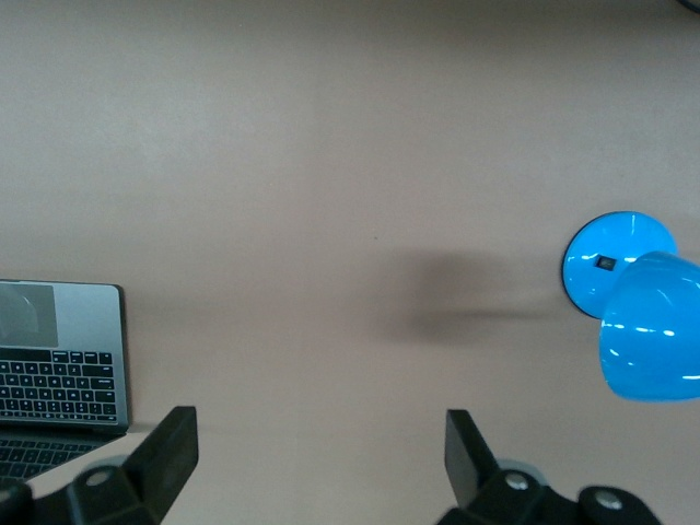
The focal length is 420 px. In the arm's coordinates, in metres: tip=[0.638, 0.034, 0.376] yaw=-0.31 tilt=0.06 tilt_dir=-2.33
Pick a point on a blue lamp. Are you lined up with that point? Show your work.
Blue lamp: pixel (626, 278)
Spot straight below the gripper: (348, 261)
Error right in the picture ≈ 0.215 m
Error up in the picture ≈ 0.022 m (as if seen from straight overhead; perspective puts the point's pixel below the landing spot)
Picture right, in the arm's axes = (cos(yaw), sin(yaw)) = (cos(-0.31), sin(-0.31)) = (0.952, -0.305)
Picture up, in the arm's axes = (-sin(yaw), cos(yaw)) = (0.305, 0.952)
Move = error right × picture right + error up × picture up = 0.215 × (0.952, -0.305) + 0.022 × (0.305, 0.952) = (0.211, -0.045) m
Target = tip + move = (0.638, 0.034) + (0.211, -0.045) = (0.849, -0.011) m
Distance to move = √(0.211² + (-0.045)²) = 0.216 m
Lined up (within 0.02 m)? 0.216 ≥ 0.02, so no
